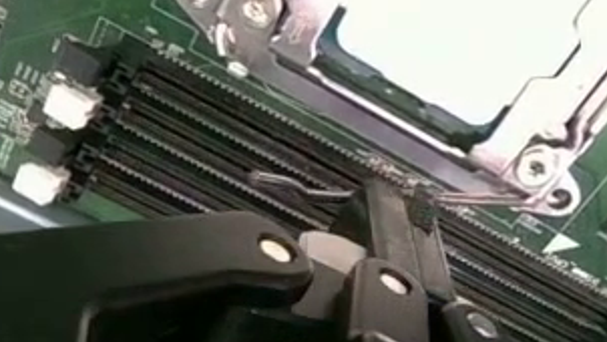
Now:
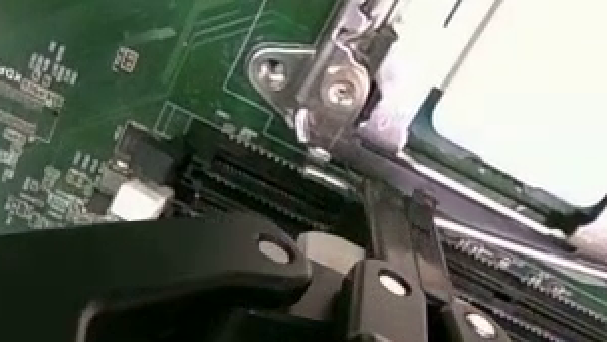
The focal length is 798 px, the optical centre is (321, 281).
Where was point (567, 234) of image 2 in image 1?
[466, 152]
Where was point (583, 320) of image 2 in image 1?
[487, 239]
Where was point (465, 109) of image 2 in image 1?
[367, 27]
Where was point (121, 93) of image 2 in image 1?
[59, 7]
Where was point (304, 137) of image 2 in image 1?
[223, 52]
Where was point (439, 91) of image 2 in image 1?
[343, 9]
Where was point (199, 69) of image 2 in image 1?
out of view
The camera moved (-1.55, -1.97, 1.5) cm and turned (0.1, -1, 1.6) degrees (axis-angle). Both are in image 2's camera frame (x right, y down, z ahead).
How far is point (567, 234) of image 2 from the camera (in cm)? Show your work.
Same point in image 1: (466, 152)
Lens distortion: small
Corrected for the turn = (466, 152) rotated by (-0.1, 1, -1.6) degrees = (477, 149)
Parallax in x = 477 - 567 = -90 px
Pixels from centre = 477 - 321 = 156 px
Depth = (focal length × move right - pixels from centre × move ahead) / parallax = (798 × (-1.55) - 156 × 1.5) / (-90) = (-1236.9 - 234) / (-90) = -1470.9 / (-90) = 16.3 cm
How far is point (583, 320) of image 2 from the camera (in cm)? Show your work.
Same point in image 1: (487, 239)
Lens distortion: small
Corrected for the turn = (487, 239) rotated by (-0.1, 1, -1.6) degrees = (500, 235)
Parallax in y = 235 - 320 = -85 px
Pixels from centre = 235 - 281 = -46 px
Depth = (focal length × move down - pixels from centre × move ahead) / parallax = (798 × (-1.97) - (-46) × 1.5) / (-85) = (-1572.06 - (-69)) / (-85) = -1503.06 / (-85) = 17.7 cm
